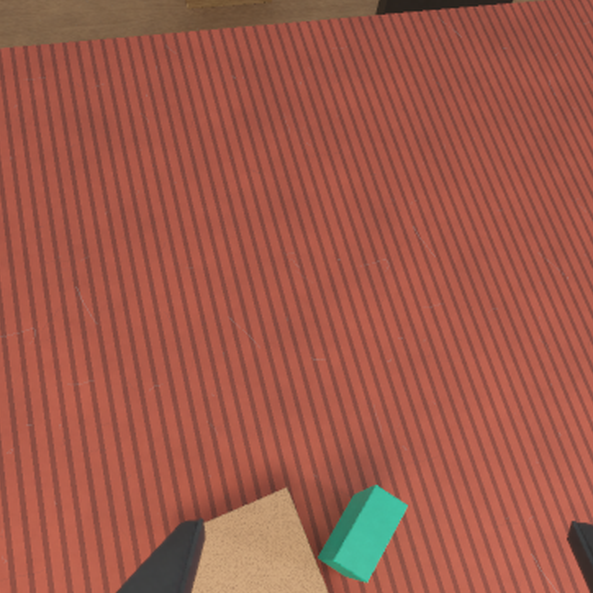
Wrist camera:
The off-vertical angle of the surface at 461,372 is 90°.
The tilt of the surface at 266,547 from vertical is 90°.
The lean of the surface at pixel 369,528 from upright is 90°.
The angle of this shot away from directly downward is 24°.
